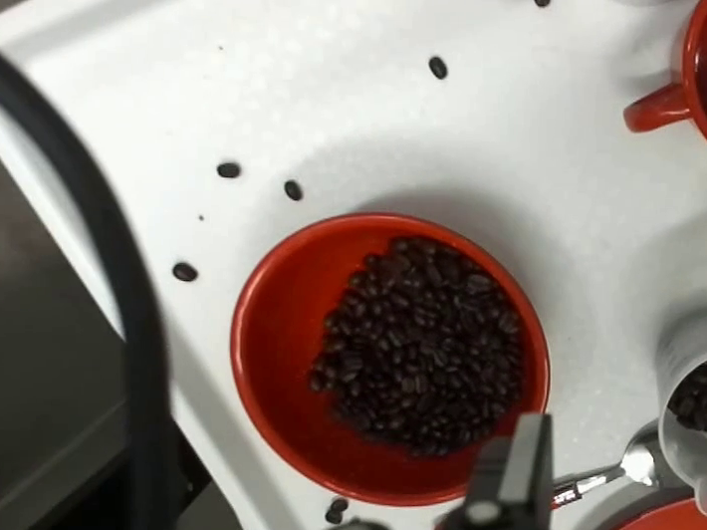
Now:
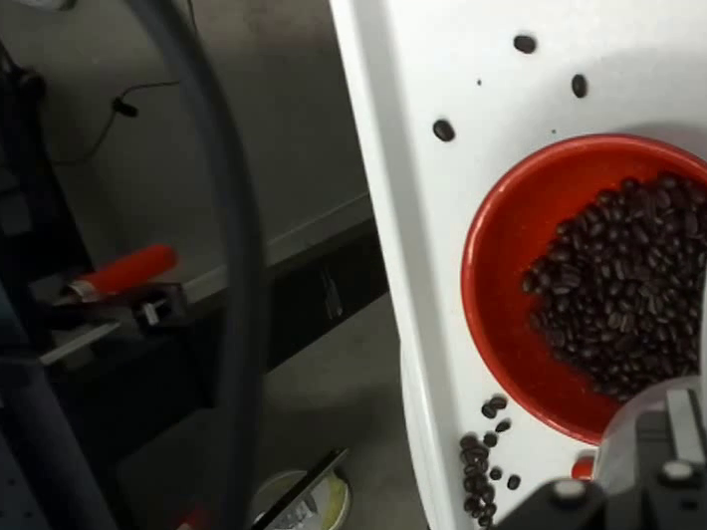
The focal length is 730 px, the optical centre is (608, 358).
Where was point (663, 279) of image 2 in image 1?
[435, 332]
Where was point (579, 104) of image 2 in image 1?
[299, 206]
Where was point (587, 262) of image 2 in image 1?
[364, 343]
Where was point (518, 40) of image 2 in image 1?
[221, 169]
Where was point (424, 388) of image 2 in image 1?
[259, 517]
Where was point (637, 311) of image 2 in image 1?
[426, 369]
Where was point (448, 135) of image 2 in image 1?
[191, 275]
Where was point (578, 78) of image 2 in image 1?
[289, 184]
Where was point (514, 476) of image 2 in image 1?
out of view
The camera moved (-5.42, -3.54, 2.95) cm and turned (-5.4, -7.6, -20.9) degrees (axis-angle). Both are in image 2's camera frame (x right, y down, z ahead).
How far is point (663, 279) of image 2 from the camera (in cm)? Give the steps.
In image 1: (435, 332)
Lens distortion: small
Corrected for the turn = (435, 332) rotated by (5.4, 7.6, 20.9) degrees = (564, 223)
Parallax in x = 564 − 663 = -99 px
Pixels from centre = 564 − 608 = -44 px
Depth = (focal length × move right − pixels from centre × move ahead) ÷ parallax = (730 × (-5.42) − (-44) × 2.95) ÷ (-99) = (-3956.6 − (-129.8)) ÷ (-99) = -3826.8 ÷ (-99) = 38.7 cm
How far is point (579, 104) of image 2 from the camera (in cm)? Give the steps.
In image 1: (299, 206)
Lens distortion: small
Corrected for the turn = (299, 206) rotated by (5.4, 7.6, 20.9) degrees = (483, 59)
Parallax in x = 483 − 579 = -96 px
Pixels from centre = 483 − 608 = -125 px
Depth = (focal length × move right − pixels from centre × move ahead) ÷ parallax = (730 × (-5.42) − (-125) × 2.95) ÷ (-96) = (-3956.6 − (-368.75)) ÷ (-96) = -3587.85 ÷ (-96) = 37.4 cm
